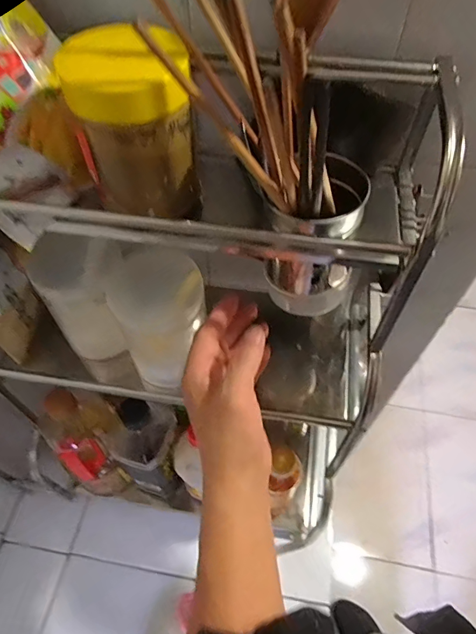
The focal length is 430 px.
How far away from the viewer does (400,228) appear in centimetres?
32.1

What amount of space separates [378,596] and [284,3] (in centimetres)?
143.8

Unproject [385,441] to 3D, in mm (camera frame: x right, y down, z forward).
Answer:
(518, 435, 1499)

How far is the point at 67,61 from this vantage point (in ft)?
0.817

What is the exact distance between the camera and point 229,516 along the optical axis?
291mm

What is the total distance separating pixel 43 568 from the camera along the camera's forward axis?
25.97 inches

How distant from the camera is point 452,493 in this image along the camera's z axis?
1.376 metres

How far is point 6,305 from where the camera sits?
0.426 meters

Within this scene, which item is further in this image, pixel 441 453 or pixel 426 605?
pixel 441 453

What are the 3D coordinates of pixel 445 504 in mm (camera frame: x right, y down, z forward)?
(656, 594, 1356)

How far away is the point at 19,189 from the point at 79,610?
59.5cm

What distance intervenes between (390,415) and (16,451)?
1.242 m

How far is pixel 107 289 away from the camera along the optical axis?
36.9 cm

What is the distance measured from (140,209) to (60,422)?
32.8 centimetres

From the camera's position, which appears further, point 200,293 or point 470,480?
point 470,480

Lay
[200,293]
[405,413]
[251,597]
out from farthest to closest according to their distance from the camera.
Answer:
[405,413]
[200,293]
[251,597]

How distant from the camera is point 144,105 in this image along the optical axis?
0.804 feet

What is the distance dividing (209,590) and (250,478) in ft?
0.239

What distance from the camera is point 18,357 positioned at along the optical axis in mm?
449

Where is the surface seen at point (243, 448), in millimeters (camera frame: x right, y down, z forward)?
(4, 93, 304)

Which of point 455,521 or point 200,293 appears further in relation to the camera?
point 455,521

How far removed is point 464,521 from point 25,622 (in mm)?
1252

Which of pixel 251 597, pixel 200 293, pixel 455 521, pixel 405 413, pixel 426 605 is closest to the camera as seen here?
pixel 251 597
